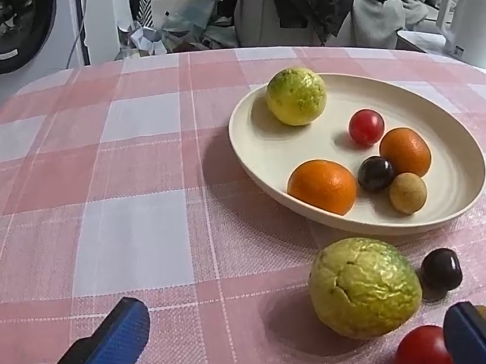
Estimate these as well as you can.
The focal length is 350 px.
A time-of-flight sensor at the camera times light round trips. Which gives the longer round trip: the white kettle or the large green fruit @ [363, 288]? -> the white kettle
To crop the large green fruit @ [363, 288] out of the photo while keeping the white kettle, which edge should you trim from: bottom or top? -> bottom
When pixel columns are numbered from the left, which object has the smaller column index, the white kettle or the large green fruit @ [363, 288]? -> the large green fruit
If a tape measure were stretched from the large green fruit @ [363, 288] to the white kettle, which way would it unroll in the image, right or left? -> right
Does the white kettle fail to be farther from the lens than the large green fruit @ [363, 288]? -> no
